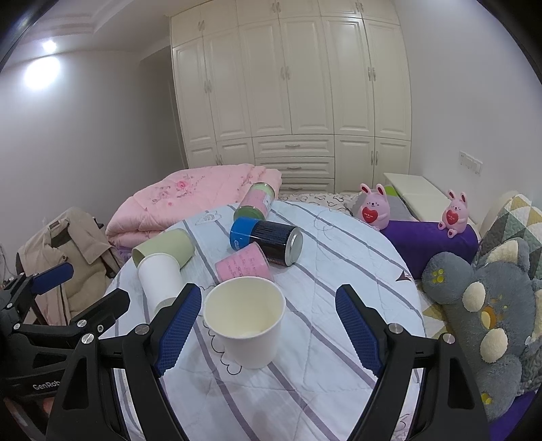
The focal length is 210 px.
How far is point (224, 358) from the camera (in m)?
0.21
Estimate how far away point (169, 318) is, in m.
0.08
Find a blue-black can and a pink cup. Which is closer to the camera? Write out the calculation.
Blue-black can: at (279, 241), depth ≈ 31.1 cm
Pink cup: at (249, 261), depth ≈ 27.6 cm
Compare the depths: 27.6 < 31.1
Closer: pink cup
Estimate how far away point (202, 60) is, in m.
1.50
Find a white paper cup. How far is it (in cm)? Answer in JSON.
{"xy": [159, 271], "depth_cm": 25.8}
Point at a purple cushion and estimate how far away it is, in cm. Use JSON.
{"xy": [416, 241], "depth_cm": 57.0}
